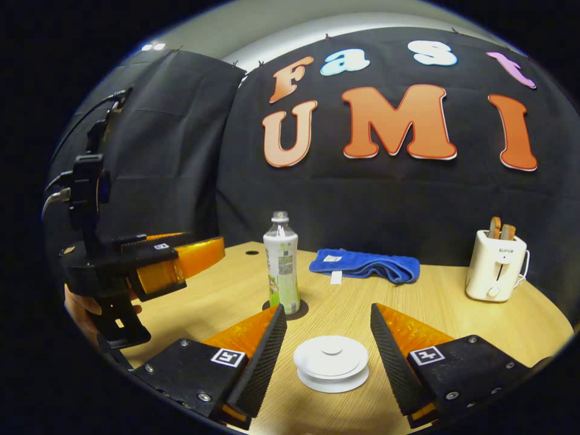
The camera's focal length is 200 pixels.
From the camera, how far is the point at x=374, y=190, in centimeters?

56.3 centimeters

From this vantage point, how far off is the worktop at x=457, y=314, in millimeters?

220 millimeters

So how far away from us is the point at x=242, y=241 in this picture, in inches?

39.9 inches

